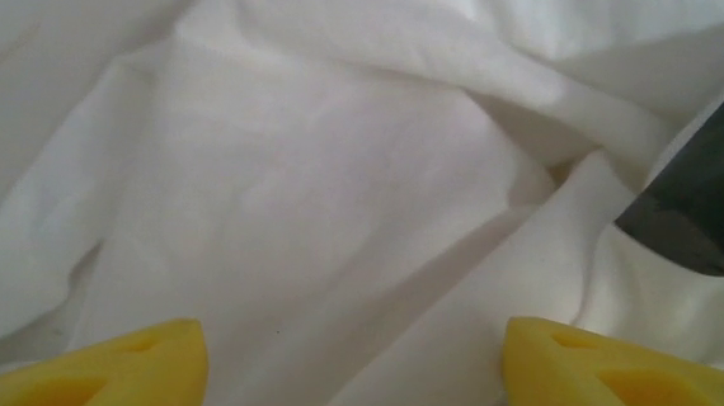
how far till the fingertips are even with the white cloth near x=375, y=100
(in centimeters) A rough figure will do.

7cm

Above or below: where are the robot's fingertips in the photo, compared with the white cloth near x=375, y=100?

below

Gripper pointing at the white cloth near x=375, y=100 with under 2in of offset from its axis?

yep

